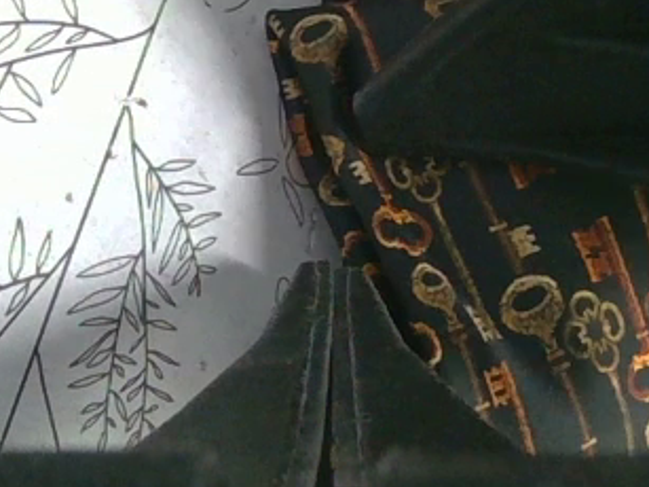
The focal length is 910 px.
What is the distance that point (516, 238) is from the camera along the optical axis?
0.15 metres

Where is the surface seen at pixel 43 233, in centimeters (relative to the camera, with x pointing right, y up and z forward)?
(-4.1, 0.2, 13.5)

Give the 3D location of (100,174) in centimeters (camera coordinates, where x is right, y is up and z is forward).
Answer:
(-3.4, 1.1, 14.1)

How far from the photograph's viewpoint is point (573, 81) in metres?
0.13

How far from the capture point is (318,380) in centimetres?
9.7

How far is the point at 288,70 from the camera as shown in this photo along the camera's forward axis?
16.1 centimetres

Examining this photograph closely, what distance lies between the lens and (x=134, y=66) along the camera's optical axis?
0.476 ft

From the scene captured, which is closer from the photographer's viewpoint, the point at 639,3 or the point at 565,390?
the point at 639,3

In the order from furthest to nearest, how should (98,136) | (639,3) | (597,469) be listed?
(98,136) > (639,3) > (597,469)

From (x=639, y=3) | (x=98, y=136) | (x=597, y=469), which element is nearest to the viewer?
(x=597, y=469)

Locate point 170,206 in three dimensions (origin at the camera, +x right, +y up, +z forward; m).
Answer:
(-0.025, 0.006, 0.150)

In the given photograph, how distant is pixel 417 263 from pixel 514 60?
3.7cm

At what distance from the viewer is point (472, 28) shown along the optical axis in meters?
0.13

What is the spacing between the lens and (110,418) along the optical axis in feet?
0.47

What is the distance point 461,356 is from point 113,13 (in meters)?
0.08

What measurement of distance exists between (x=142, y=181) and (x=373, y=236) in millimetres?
39

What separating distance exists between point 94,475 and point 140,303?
0.373ft

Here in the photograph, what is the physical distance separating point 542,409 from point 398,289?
29mm

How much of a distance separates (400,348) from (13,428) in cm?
6.0

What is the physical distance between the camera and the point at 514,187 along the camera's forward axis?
0.15 meters

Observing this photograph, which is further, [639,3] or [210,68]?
[210,68]

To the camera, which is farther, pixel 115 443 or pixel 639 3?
pixel 115 443

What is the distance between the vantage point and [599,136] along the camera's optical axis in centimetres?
13.7
